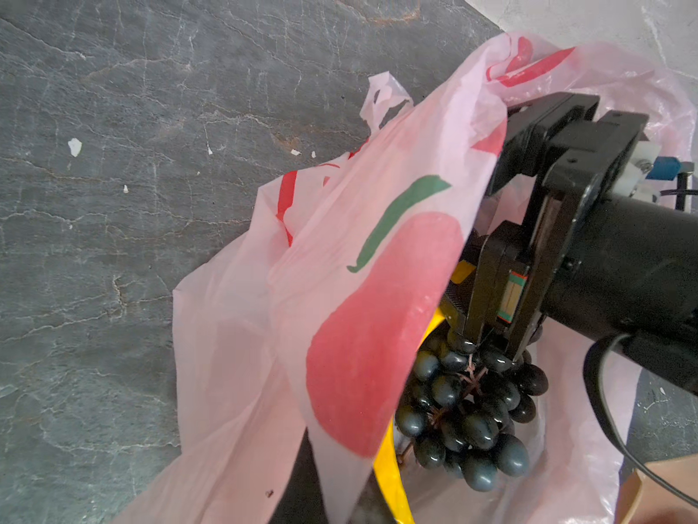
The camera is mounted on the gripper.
[INFO] the spot at x=343, y=31 depth estimate: 25.2 centimetres
[INFO] the spot at x=6, y=388 depth estimate: 12.9 centimetres
[INFO] the spot at x=464, y=22 depth estimate: 32.5 centimetres
[INFO] the spot at x=607, y=263 depth estimate: 10.3 centimetres
[INFO] the spot at x=200, y=277 depth estimate: 16.8 centimetres
[INFO] the spot at x=176, y=243 depth estimate: 16.9 centimetres
